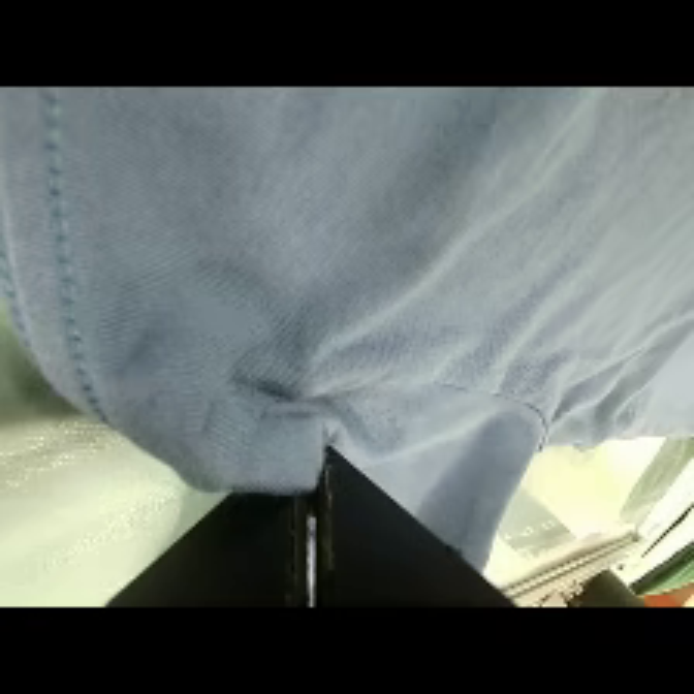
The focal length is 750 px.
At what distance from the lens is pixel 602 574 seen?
0.685 m
